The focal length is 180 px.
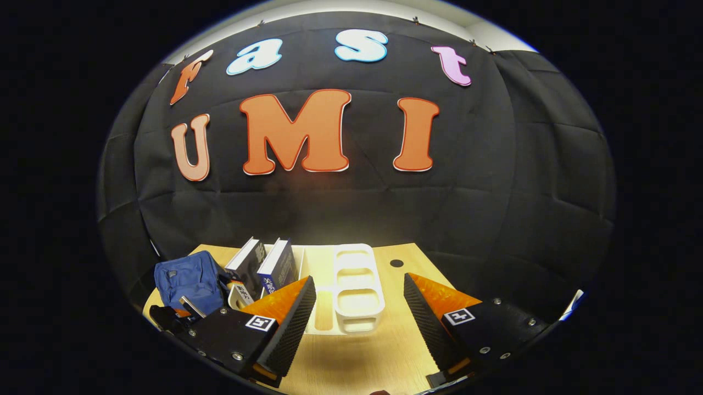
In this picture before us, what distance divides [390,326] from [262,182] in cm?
65.8

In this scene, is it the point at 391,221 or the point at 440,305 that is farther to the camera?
the point at 391,221

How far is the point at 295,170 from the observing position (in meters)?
0.602

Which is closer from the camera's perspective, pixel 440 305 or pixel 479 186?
pixel 440 305

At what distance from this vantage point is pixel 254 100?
0.484 meters

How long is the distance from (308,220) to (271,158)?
294mm

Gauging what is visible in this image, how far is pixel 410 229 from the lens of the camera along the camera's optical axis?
2.532 feet

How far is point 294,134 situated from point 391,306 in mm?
710

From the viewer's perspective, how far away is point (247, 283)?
0.312 metres

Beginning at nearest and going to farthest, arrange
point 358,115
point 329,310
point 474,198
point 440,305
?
point 440,305 → point 329,310 → point 358,115 → point 474,198

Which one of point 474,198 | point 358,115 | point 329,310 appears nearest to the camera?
point 329,310

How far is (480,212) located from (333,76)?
98.1 centimetres

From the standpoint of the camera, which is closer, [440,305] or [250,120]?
[440,305]

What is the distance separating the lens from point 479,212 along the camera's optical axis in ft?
2.504

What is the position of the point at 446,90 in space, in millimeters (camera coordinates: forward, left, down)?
(559, -421, -561)

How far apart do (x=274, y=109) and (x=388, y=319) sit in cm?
84.6

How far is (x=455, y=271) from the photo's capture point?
0.887 metres

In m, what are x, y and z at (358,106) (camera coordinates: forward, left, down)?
(0.573, -0.026, -0.398)

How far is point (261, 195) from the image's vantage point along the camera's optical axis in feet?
1.929

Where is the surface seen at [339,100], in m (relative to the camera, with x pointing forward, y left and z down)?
(0.556, 0.046, -0.420)

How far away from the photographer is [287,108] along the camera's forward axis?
0.533 meters

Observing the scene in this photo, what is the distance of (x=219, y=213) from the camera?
0.580 m

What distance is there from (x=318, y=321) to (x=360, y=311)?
0.540ft
